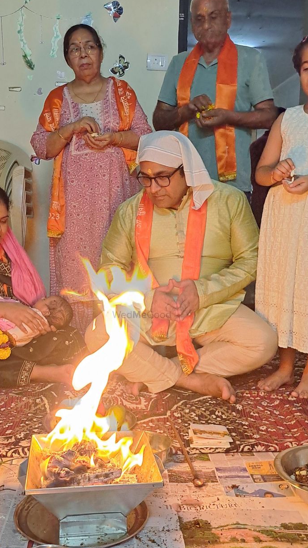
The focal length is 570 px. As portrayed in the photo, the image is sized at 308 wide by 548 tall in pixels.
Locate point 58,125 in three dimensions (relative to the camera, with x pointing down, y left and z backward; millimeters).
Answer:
(-948, 610, -3703)

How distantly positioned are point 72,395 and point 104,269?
0.72 m

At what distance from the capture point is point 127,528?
1.61 meters

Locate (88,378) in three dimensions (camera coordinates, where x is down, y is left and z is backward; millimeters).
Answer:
(363, 226, -1944)

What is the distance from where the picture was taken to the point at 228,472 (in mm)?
2009

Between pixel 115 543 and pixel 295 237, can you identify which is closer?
pixel 115 543

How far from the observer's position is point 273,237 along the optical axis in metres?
3.05

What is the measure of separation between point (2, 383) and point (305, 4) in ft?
16.8

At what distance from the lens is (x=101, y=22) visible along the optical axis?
4787 millimetres

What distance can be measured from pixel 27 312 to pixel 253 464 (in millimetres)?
1552

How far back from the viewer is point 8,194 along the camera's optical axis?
432 cm

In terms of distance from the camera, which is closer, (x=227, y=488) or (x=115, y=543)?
(x=115, y=543)

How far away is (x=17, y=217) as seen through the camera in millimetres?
4183

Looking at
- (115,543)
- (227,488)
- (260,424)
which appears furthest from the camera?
(260,424)

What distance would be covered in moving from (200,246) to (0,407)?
1.33 metres

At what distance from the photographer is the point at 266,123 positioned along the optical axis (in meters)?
3.57

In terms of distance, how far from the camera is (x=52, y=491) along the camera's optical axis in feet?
4.74

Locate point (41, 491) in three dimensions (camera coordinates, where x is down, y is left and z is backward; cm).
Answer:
(56, 29, -144)

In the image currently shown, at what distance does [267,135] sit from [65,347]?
2.11 m

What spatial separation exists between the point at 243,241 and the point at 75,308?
1337mm

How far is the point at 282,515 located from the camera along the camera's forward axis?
172cm

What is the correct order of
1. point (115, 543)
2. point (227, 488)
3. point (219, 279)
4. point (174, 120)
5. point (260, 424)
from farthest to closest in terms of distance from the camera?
point (174, 120)
point (219, 279)
point (260, 424)
point (227, 488)
point (115, 543)
